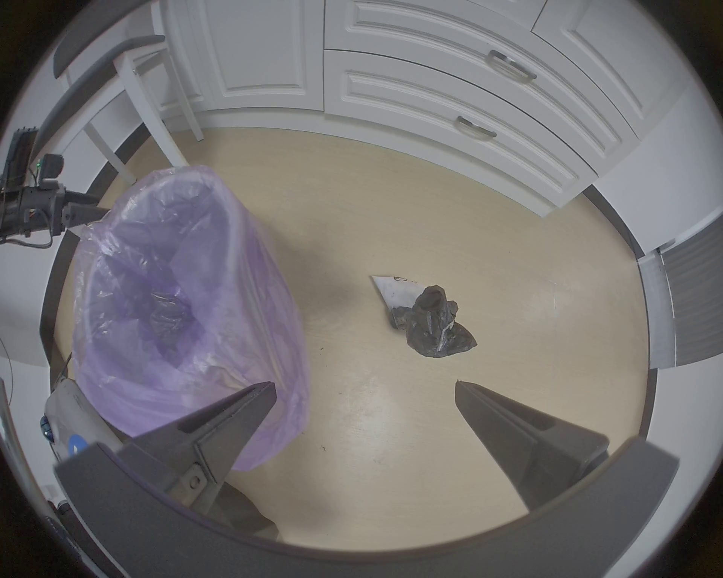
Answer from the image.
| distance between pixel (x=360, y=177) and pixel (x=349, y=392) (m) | 0.492 |
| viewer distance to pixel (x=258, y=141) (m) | 0.479 |
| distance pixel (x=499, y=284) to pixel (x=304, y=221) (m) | 0.485 |
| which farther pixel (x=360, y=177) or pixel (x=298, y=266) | pixel (x=360, y=177) |
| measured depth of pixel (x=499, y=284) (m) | 0.418 |
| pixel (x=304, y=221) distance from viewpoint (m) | 0.410 |
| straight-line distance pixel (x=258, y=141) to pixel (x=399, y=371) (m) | 0.747 |
